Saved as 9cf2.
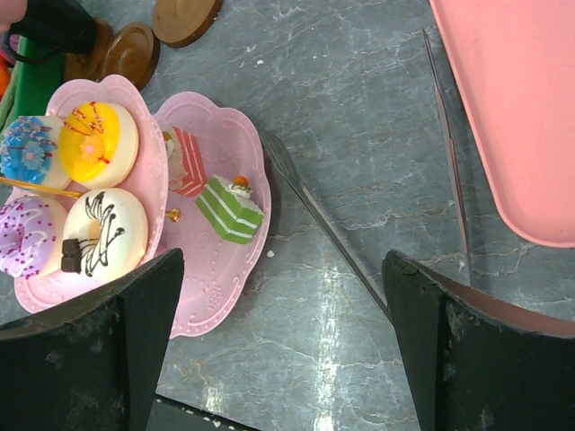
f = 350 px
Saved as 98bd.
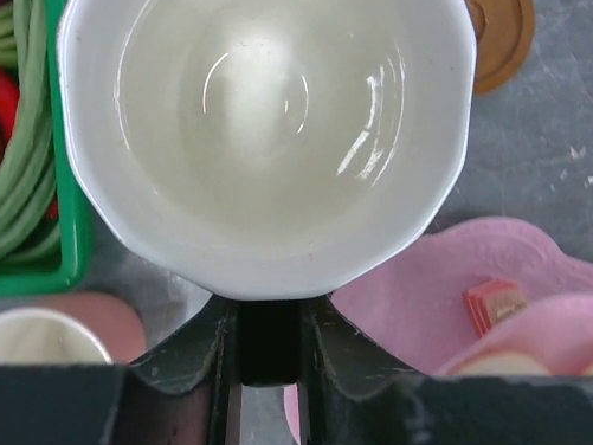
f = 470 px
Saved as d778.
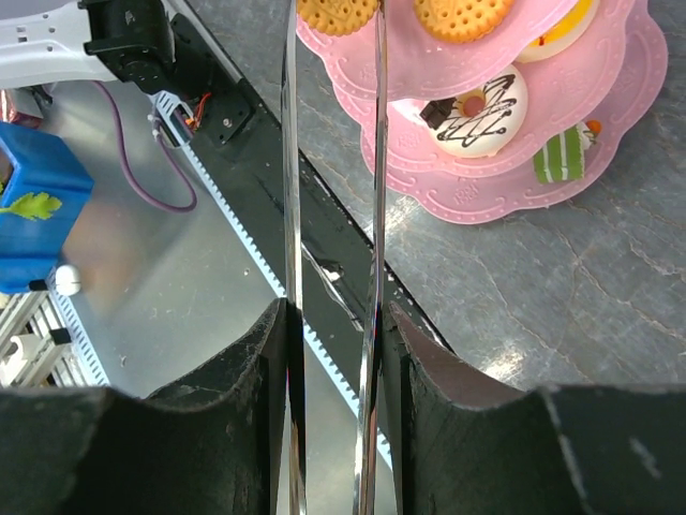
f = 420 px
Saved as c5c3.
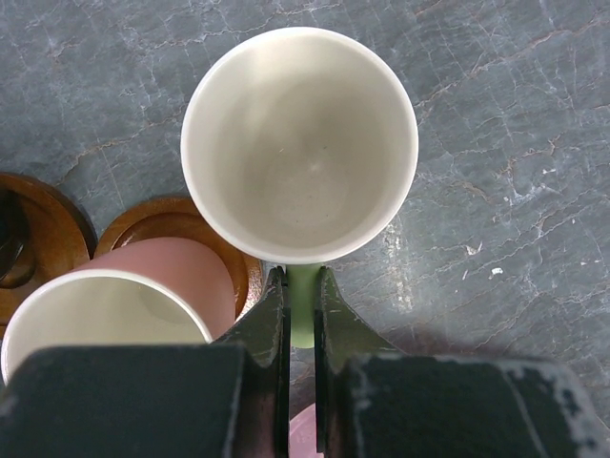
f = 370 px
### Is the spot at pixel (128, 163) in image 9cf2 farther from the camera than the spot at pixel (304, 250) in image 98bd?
yep

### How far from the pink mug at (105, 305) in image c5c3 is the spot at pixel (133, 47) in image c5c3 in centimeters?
roughly 15 centimetres

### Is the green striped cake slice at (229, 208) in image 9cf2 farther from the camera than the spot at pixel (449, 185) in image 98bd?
yep

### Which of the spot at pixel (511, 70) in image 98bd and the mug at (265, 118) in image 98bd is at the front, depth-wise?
the mug at (265, 118) in image 98bd

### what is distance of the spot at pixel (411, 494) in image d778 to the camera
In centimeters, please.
roughly 9 centimetres

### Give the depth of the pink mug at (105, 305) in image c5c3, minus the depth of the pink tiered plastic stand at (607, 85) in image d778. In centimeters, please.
-4 centimetres

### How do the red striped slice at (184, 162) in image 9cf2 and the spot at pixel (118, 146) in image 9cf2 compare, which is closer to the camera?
the spot at pixel (118, 146) in image 9cf2

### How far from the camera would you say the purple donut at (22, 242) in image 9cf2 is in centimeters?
roughly 27 centimetres

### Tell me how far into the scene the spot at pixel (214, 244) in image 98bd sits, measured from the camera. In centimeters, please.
roughly 10 centimetres

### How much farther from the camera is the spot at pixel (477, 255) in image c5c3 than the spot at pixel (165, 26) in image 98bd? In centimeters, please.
16 centimetres

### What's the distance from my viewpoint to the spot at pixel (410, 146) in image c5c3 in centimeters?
roughly 13 centimetres

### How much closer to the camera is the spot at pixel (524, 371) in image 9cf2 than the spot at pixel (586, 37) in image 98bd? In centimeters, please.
29 centimetres

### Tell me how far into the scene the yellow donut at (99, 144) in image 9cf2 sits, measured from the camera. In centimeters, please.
roughly 25 centimetres

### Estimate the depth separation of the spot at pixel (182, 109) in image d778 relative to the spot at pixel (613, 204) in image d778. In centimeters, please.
roughly 23 centimetres

